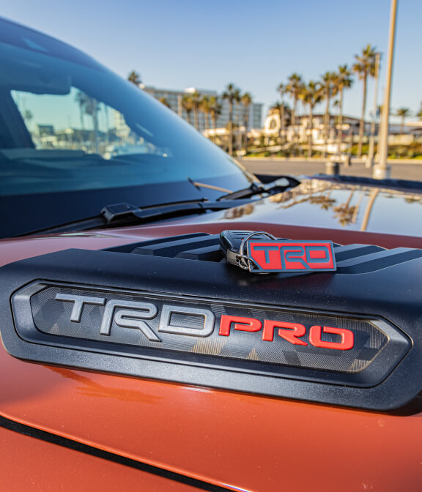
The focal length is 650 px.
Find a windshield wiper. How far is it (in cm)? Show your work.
Pixel: (138, 215)
Opposite edges: (19, 235), (247, 200)
Apparent size = √((247 - 19)² + (235 - 200)²) = 231 px
Real size ≈ 44.0 cm
Distance = focal length · real size / apparent size = 650 · 44.0 / 231 = 123.8 cm
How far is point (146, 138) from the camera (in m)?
1.346
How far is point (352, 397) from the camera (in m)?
1.116
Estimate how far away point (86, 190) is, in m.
1.245
